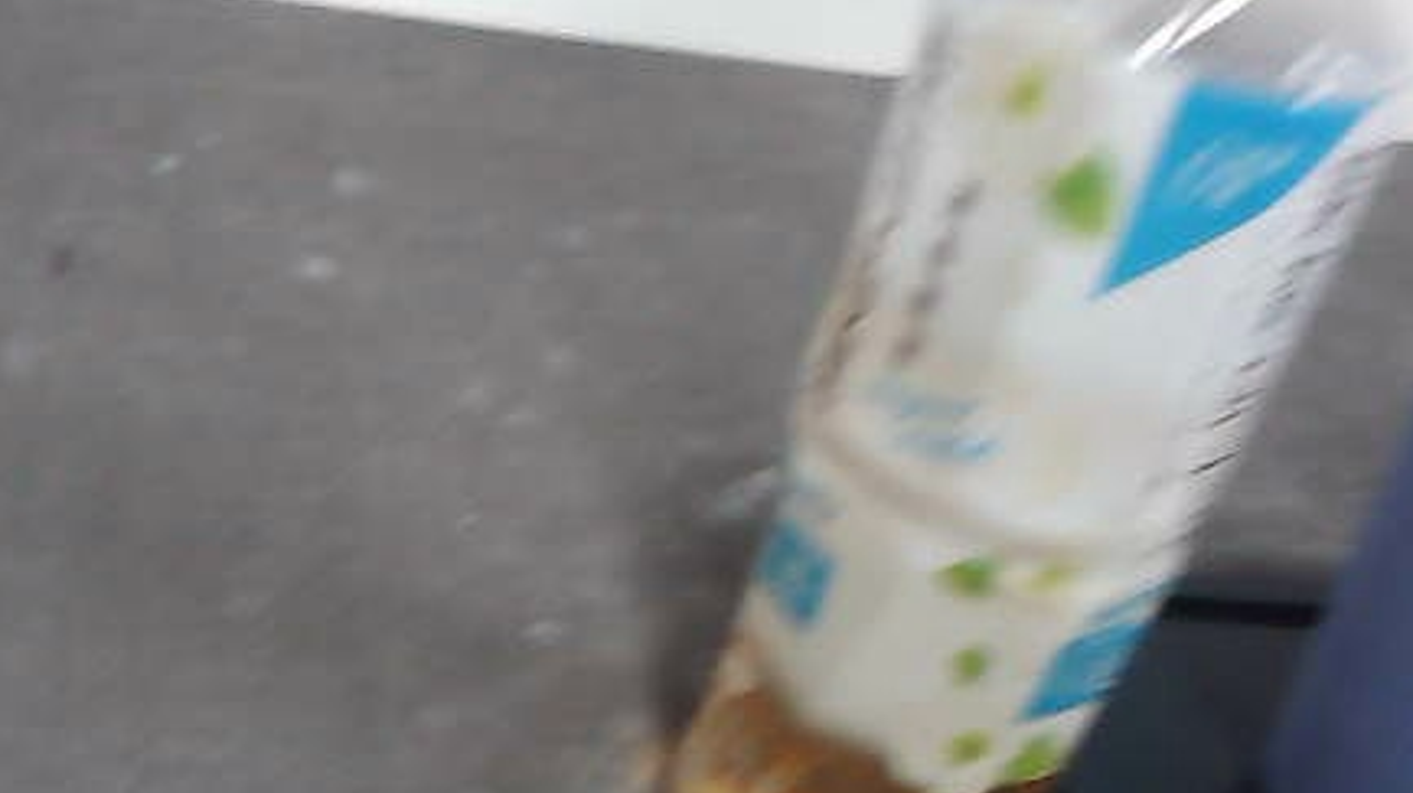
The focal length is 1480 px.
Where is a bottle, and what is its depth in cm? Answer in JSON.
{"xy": [1124, 174], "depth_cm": 18.4}
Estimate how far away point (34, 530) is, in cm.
33.8
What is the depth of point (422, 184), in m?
0.536
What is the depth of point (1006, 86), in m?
0.191
